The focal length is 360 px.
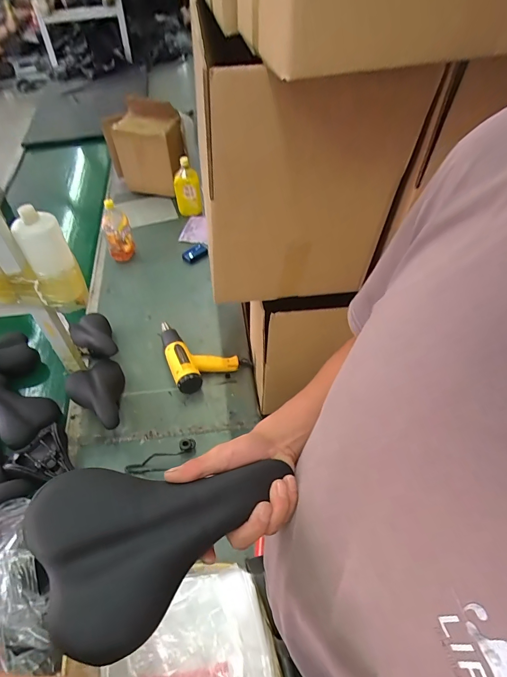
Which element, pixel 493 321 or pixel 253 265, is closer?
pixel 493 321

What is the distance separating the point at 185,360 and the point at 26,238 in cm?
45.6

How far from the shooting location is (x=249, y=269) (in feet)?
2.240

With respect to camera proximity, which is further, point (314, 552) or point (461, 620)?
point (314, 552)

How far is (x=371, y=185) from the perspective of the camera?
657 mm

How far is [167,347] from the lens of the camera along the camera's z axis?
41.16 inches

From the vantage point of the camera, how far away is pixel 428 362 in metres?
0.233

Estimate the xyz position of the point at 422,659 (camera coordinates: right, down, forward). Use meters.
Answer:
(0.097, 0.186, 0.178)

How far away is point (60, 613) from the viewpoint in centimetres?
22.2

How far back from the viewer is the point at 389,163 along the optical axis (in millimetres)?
640

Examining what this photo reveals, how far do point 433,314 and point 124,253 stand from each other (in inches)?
54.83

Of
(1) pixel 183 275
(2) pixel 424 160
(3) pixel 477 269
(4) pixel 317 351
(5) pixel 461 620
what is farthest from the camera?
(1) pixel 183 275

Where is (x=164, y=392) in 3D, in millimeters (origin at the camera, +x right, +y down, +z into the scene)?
(-269, 177, 1009)

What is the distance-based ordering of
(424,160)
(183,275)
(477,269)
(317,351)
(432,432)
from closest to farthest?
(432,432) → (477,269) → (424,160) → (317,351) → (183,275)

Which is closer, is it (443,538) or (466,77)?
(443,538)

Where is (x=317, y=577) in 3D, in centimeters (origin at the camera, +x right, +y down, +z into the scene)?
(5.4, 21.0, 27.5)

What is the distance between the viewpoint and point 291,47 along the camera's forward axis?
1.420 ft

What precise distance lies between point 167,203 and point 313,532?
1.660 m

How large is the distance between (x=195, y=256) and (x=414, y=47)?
3.462 feet

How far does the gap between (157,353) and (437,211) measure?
964 millimetres

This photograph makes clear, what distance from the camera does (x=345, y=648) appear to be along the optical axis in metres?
0.255

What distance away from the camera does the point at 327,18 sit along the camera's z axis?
1.387 ft

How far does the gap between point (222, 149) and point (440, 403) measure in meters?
0.497
